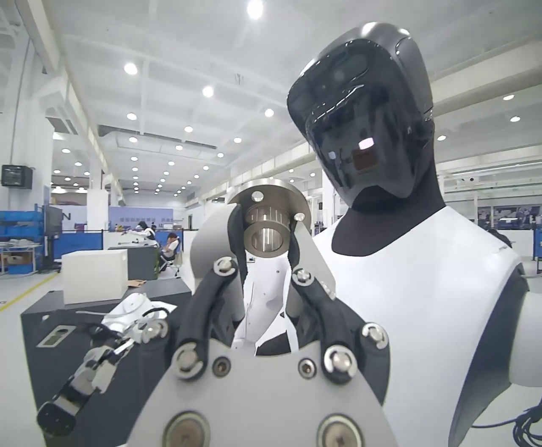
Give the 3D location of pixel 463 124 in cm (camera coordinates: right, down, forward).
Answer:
(561.1, -287.4, 525.5)

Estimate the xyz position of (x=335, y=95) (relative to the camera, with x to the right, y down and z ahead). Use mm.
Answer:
(87, -159, 240)

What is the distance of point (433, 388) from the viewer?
168 millimetres

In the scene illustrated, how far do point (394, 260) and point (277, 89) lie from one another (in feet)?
19.43

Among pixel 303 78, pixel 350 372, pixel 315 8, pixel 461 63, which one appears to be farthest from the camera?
pixel 461 63

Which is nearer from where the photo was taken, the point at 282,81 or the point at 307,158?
the point at 282,81

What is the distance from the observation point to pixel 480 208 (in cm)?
626.0

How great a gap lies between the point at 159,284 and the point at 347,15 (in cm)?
514.5

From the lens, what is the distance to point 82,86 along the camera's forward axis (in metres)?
4.68

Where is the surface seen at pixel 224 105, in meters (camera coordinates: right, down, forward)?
(-1.090, -3.371, 5.530)

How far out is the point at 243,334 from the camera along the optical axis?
0.56 meters

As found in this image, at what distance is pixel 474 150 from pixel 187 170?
9.74m

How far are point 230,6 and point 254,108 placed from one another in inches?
98.77

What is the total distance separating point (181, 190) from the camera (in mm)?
8216

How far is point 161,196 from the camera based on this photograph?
785.6 centimetres

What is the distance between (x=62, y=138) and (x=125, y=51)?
3.50 metres

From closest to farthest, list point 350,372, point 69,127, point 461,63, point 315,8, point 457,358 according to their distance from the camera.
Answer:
point 350,372 → point 457,358 → point 315,8 → point 461,63 → point 69,127

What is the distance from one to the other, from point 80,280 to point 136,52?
5.29 metres

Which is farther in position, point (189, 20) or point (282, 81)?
point (282, 81)

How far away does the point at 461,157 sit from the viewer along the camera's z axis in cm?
595.7

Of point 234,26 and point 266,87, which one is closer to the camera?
point 234,26

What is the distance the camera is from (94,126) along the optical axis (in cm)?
603.3

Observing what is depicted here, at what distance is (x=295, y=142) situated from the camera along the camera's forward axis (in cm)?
722.0
